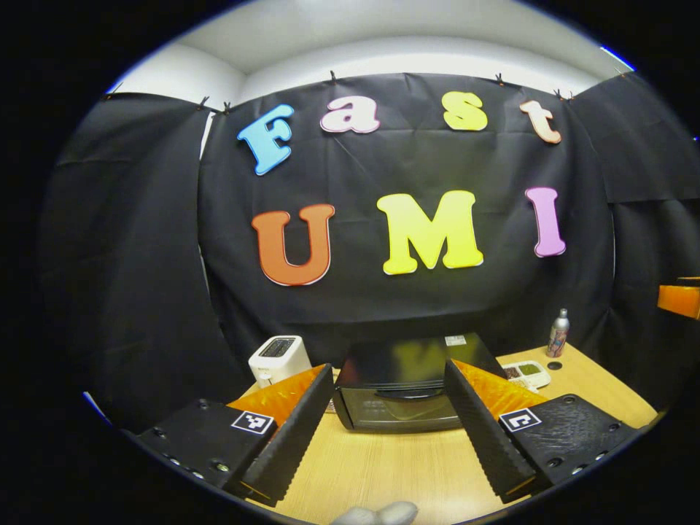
At what distance from the camera does the electric oven at (402, 390) appear (metres)? Digits only. -> 0.330
At what distance from the camera does the point at (367, 308) appear (metres)? Digits only. -> 0.722
At what distance from the camera does the point at (496, 245) appear (metres)? Digits only. -> 0.665
At what distance from the camera does the point at (252, 225) appear (metres)? Digits only. -> 0.792
At what distance from the camera does the point at (542, 301) appear (metres)? Digits only. -> 0.622
At what distance from the camera does the point at (375, 278) appear (metres)? Digits only. -> 0.730
i need the depth for the point at (553, 171)
In metres, please. Digits only. -> 0.578
